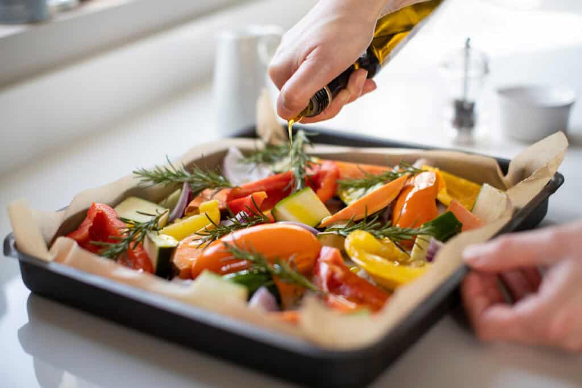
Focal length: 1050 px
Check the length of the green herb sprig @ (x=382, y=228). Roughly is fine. I make the green herb sprig @ (x=382, y=228) about 4 inches.
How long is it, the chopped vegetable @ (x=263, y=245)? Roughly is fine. About 4 inches.
